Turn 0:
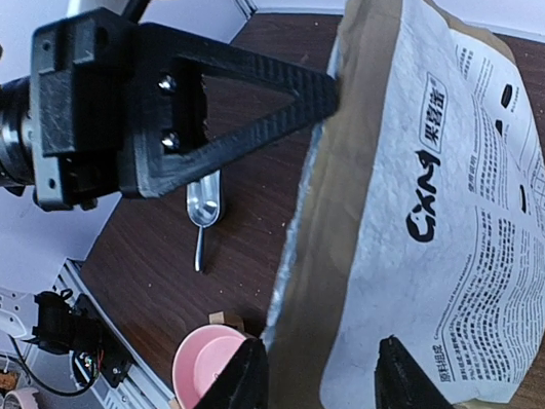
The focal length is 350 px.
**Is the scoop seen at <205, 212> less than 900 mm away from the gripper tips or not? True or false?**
true

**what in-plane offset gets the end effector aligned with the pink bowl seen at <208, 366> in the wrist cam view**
left by 134 mm / down by 286 mm

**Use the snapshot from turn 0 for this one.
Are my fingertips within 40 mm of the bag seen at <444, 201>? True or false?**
false

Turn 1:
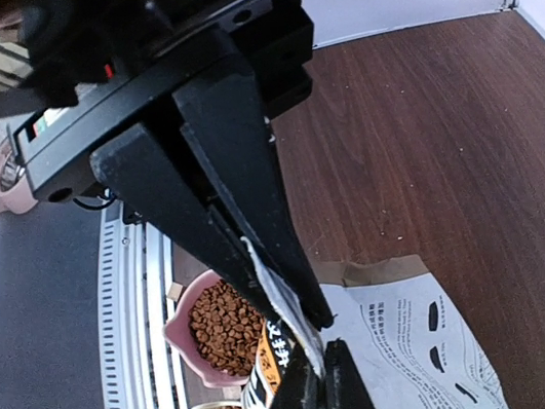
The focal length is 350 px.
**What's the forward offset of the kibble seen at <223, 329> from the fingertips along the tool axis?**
approx. 162 mm

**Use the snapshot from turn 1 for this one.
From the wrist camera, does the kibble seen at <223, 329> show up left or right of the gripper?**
left

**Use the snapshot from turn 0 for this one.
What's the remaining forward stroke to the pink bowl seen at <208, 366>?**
approx. 177 mm

